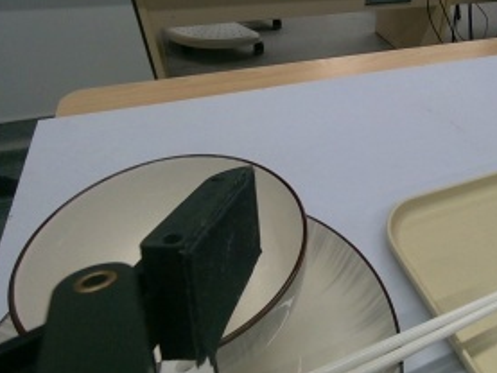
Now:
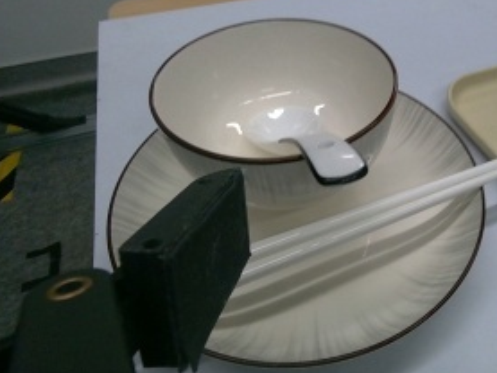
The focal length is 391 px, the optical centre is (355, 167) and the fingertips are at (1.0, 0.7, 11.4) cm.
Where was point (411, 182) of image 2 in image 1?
[335, 337]
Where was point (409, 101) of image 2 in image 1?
[339, 239]
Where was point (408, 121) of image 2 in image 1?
[336, 261]
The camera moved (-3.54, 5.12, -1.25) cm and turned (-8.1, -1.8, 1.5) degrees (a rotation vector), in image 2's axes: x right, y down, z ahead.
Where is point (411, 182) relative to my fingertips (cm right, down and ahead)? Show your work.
Same point in image 1: (335, 337)
Lens distortion: small
With the camera's turn undone = (335, 337) rotated by (8.1, 1.8, -1.5) degrees = (352, 275)
Shift in y = 275 − 182 = 93 px
Pixels from centre = 275 − 167 = 108 px
Depth = (focal length × move down − pixels from centre × move ahead) ÷ shift = (391 × 5.12 − 108 × (-1.25)) ÷ 93 = (2001.92 − (-135)) ÷ 93 = 2136.92 ÷ 93 = 23.0 cm
Right of the camera = (x − centre x) × depth ÷ focal length = (411 − 355) × 23.0 ÷ 391 = 3.3 cm
Down from the camera = (y − centre y) × depth ÷ focal length = (182 − 167) × 23.0 ÷ 391 = 0.9 cm
From the fingertips = (right, down, depth) − fingertips = (3.3, 0.9, 23.0) − (1.0, 0.7, 11.4) = (2.3, 0.2, 11.6) cm
Between the fingers? no
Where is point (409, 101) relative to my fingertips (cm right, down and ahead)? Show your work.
Same point in image 1: (339, 239)
Lens distortion: small
With the camera's turn undone = (339, 239) rotated by (8.1, 1.8, -1.5) degrees = (353, 183)
Shift in y = 183 − 101 = 82 px
Pixels from centre = 183 − 167 = 16 px
Depth = (focal length × move down − pixels from centre × move ahead) ÷ shift = (391 × 5.12 − 16 × (-1.25)) ÷ 82 = (2001.92 − (-20)) ÷ 82 = 2021.92 ÷ 82 = 24.7 cm
Right of the camera = (x − centre x) × depth ÷ focal length = (409 − 355) × 24.7 ÷ 391 = 3.4 cm
Down from the camera = (y − centre y) × depth ÷ focal length = (101 − 167) × 24.7 ÷ 391 = -4.2 cm
From the fingertips = (right, down, depth) − fingertips = (3.4, -4.2, 24.7) − (1.0, 0.7, 11.4) = (2.4, -4.9, 13.3) cm
Between the fingers? no
